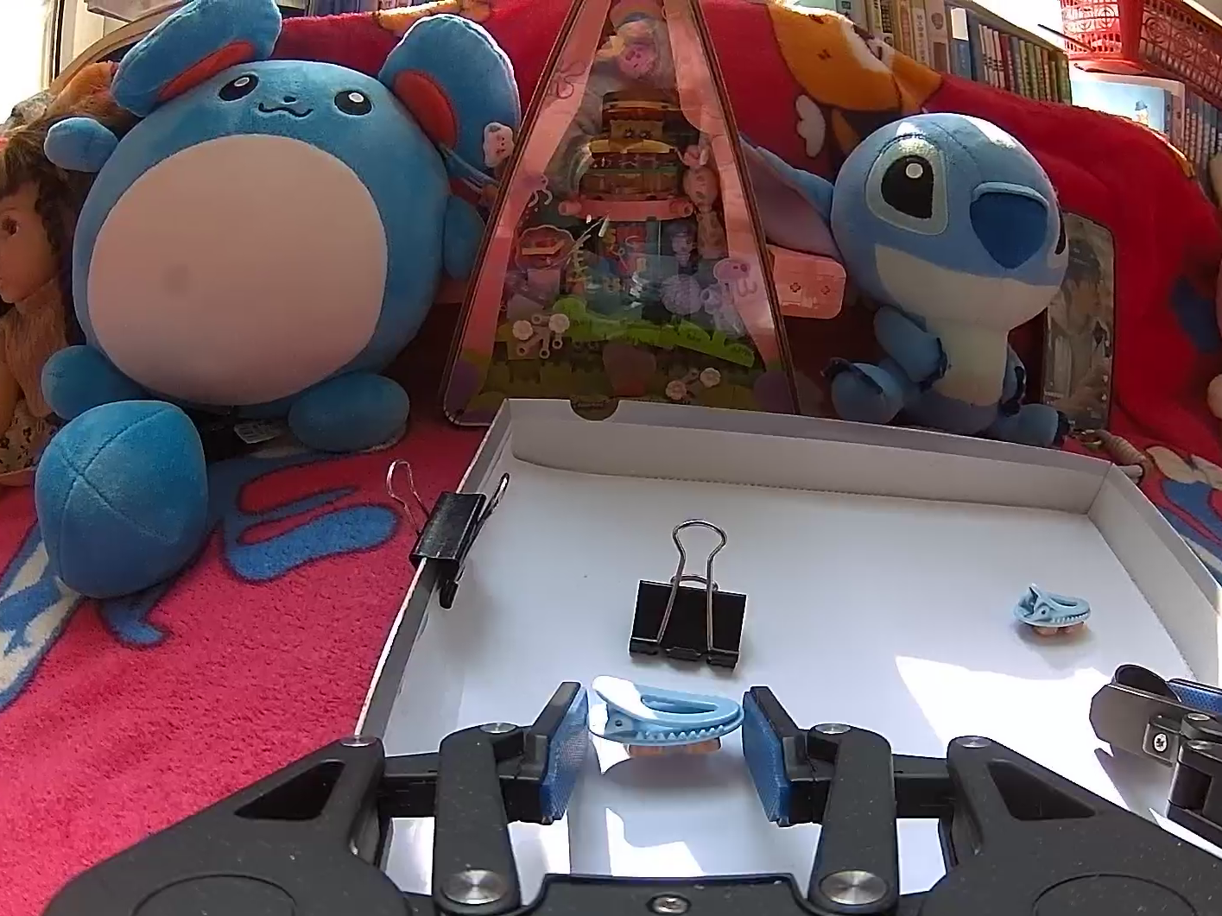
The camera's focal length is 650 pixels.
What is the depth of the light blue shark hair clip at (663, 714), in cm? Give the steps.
Physical size ~ 1.5 cm
Edge pixels: (657, 748), (668, 689)
Apparent size = sqrt((668 - 657)**2 + (748 - 689)**2) = 60 px
Distance = focal length * physical size / apparent size = 650 * 1.5 / 60 = 16.2 cm
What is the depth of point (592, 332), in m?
0.299
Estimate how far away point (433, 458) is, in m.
0.280
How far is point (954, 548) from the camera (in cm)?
25.3
